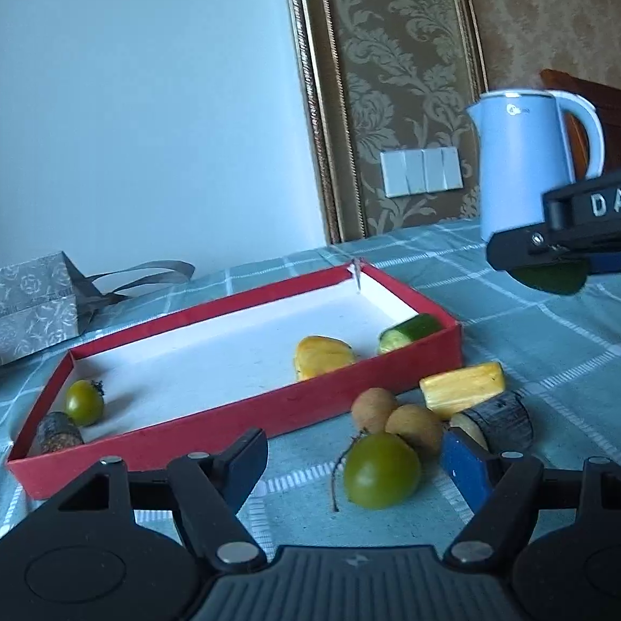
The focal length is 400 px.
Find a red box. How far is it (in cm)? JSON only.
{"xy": [264, 312], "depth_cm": 38.9}
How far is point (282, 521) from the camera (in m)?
0.176
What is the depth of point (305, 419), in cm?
23.2
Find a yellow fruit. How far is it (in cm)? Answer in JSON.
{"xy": [320, 355], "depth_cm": 26.5}
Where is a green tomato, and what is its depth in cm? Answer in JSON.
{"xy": [83, 401], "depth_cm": 24.6}
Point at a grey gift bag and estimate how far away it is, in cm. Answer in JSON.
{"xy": [23, 309], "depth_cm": 39.8}
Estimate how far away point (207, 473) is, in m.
0.095
